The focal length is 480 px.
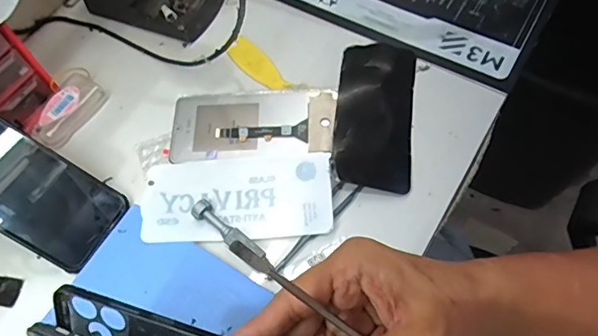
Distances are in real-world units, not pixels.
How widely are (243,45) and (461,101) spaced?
232mm

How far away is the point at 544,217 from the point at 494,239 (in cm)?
13.7

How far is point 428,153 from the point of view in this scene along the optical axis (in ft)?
1.447

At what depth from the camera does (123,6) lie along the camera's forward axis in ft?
1.630

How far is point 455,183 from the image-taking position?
42.2 centimetres

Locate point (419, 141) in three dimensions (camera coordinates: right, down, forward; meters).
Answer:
(0.113, -0.025, 0.446)

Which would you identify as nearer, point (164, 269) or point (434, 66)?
point (164, 269)

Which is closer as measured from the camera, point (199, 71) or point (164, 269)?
point (164, 269)

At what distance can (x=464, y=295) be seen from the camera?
0.259m

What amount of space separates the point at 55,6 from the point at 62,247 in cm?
31.1

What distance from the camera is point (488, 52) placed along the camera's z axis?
0.479 metres

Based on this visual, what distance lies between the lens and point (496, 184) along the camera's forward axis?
113.3 centimetres

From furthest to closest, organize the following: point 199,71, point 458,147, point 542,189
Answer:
point 542,189, point 199,71, point 458,147

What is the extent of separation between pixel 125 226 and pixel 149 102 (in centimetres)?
13.5

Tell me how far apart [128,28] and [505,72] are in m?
0.404

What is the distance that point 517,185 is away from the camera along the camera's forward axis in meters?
1.099

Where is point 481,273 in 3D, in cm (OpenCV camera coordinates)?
(10.7, 6.2, 28.1)

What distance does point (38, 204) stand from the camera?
406mm

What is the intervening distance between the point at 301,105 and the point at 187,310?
206mm

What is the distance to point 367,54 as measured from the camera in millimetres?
485

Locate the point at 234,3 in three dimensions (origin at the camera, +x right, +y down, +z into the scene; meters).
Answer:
(-0.073, -0.186, 0.542)

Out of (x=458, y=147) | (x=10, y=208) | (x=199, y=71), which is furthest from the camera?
(x=199, y=71)

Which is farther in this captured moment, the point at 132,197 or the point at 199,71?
the point at 199,71
